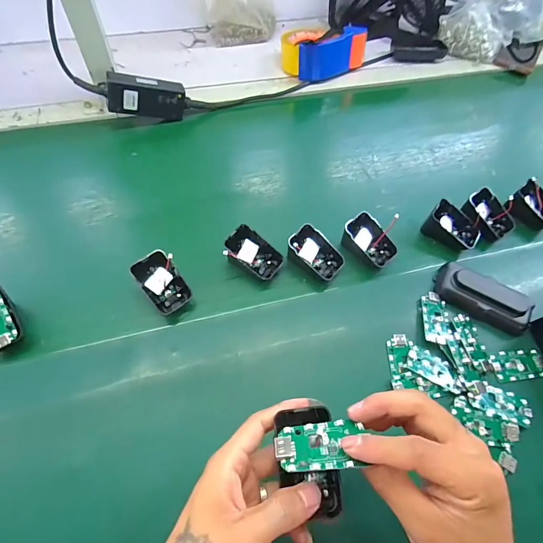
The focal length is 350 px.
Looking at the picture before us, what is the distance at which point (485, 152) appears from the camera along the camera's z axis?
1.927ft

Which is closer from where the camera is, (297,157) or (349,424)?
(349,424)

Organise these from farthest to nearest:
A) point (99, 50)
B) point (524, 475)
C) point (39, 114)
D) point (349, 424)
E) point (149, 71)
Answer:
point (149, 71), point (39, 114), point (99, 50), point (524, 475), point (349, 424)

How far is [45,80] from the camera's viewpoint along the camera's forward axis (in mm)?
632

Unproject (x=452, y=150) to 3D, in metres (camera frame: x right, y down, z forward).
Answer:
(0.303, -0.202, 0.586)

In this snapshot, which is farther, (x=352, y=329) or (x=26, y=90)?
(x=26, y=90)

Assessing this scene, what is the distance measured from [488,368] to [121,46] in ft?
2.809

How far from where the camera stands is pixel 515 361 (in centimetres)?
38.9

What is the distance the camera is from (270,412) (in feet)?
0.873

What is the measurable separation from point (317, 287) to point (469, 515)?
0.903 feet

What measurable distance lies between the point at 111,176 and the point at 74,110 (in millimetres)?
133

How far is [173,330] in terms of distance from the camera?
37.8 centimetres

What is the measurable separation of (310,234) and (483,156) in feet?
1.190

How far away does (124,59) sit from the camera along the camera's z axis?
69.3 centimetres

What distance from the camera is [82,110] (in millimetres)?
592

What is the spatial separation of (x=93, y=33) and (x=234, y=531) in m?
0.628

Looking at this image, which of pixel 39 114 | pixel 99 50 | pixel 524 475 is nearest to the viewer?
pixel 524 475

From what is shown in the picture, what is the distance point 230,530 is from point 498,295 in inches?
14.46

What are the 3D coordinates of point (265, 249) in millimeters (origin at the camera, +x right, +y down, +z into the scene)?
(-7, -27, 435)

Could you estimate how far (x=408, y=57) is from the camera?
71.7 centimetres

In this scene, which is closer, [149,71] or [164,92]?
[164,92]

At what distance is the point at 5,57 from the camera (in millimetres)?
681

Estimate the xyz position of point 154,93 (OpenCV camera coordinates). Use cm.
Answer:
(-18.3, -27.9, 55.0)
